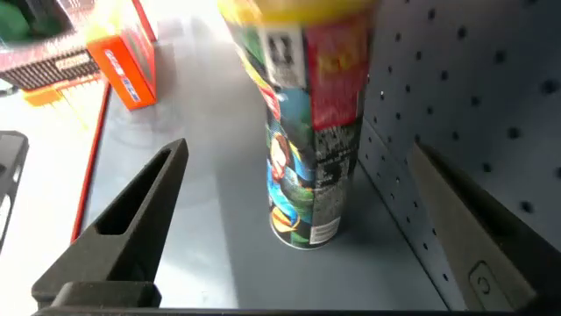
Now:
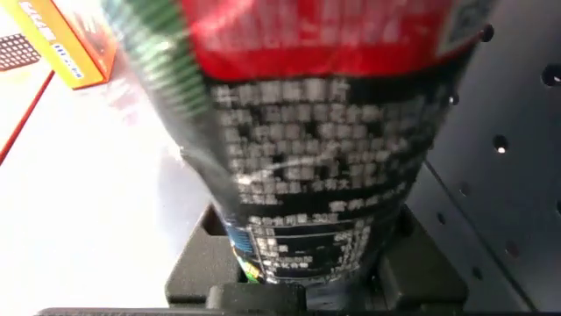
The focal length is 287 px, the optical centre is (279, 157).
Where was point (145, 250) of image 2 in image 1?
[216, 217]
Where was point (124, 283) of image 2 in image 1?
[207, 237]
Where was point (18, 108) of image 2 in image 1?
[90, 126]
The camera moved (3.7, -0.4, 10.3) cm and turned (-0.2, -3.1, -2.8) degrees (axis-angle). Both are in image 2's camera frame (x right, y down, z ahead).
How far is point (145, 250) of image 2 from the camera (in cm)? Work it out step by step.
Match in image 1: (216, 217)
Lens distortion: small
With the camera's turn undone = (216, 217) rotated by (0.2, 3.1, 2.8) degrees = (229, 213)
Shift in x = 229 - 145 = 84 px
Pixels from centre = 229 - 279 = -50 px
Depth = (focal length * move right - pixels from centre * move ahead) / shift = (287 * 3.7 - (-50) * 10.3) / 84 = (1061.9 - (-515)) / 84 = 1576.9 / 84 = 18.8 cm
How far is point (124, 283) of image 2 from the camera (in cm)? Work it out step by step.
Match in image 1: (207, 237)
Lens distortion: small
With the camera's turn undone = (207, 237) rotated by (0.2, 3.1, 2.8) degrees = (220, 232)
Shift in x = 220 - 124 = 96 px
Pixels from centre = 220 - 279 = -59 px
Depth = (focal length * move right - pixels from centre * move ahead) / shift = (287 * 3.7 - (-59) * 10.3) / 96 = (1061.9 - (-607.7)) / 96 = 1669.6 / 96 = 17.4 cm
